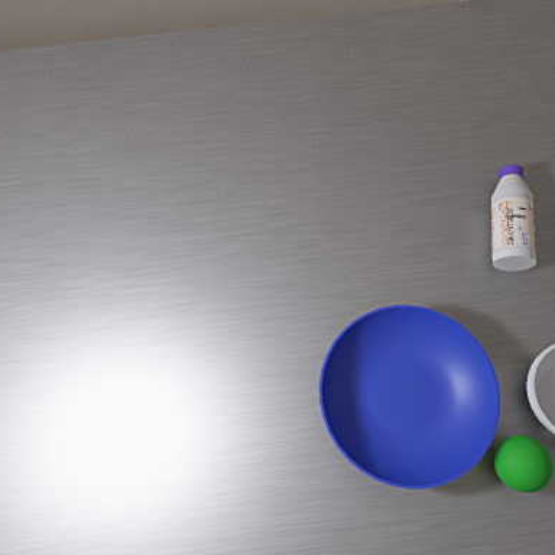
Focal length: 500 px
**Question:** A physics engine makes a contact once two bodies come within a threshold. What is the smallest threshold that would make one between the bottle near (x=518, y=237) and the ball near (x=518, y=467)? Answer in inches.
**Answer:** 7.8 in

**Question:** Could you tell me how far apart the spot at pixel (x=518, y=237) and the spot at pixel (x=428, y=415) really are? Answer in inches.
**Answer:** 9.1 in

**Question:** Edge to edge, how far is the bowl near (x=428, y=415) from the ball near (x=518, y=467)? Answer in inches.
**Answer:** 0.7 in

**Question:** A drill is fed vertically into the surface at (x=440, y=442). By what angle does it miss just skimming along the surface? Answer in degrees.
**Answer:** 57°

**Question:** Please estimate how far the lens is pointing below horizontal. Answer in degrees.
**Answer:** 69°

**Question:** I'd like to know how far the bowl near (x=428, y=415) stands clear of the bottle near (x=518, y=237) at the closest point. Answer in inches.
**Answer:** 4.0 in

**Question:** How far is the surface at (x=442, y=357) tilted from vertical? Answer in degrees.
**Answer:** 56°

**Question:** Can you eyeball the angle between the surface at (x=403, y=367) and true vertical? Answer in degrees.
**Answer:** 89°

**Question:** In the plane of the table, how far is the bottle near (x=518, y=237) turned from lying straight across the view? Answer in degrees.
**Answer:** 83°

